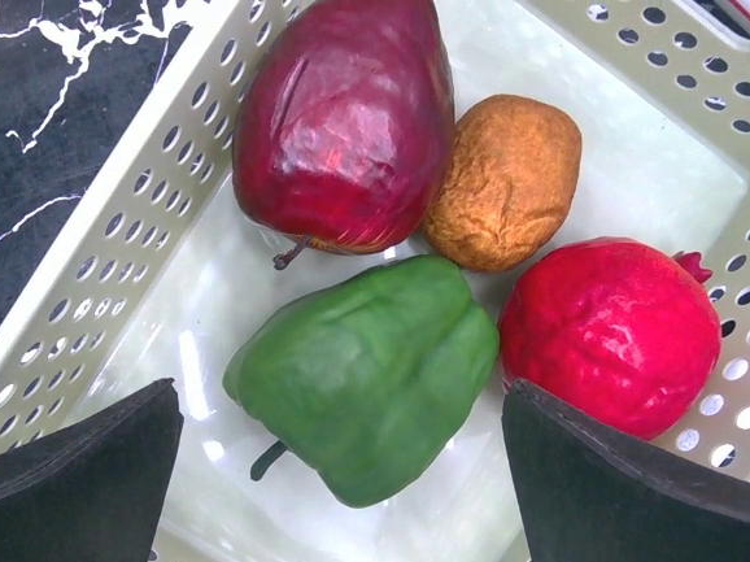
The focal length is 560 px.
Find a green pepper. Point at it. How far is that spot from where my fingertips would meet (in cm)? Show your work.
Where the fingertips would meet: at (317, 384), depth ≈ 14.9 cm
Green pepper: at (360, 373), depth ≈ 16.9 cm
Ahead = object depth − fingertip depth = 16.9 − 14.9 = 2.0 cm
Right of the fingertips ≈ 1.2 cm
Down from the fingertips ≈ -0.1 cm
Distance = √(ahead² + right² + down²) = √(2.0² + 1.2² + (-0.1)²) = 2.3 cm
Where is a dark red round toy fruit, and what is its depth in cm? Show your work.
Pixel: (607, 318)
Edges: (517, 281), (714, 365)
Span in the image = √((714 − 517)² + (365 − 281)²) = 214 px
Real span ≈ 6.9 cm
Distance from the camera = focal length × real span ÷ span in the image = 560 × 6.9 ÷ 214 = 18.1 cm
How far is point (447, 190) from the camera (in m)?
0.20
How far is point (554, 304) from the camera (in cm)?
18.5
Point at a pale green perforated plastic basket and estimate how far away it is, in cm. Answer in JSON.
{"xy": [741, 161], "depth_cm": 23.8}
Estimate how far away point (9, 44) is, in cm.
22.1
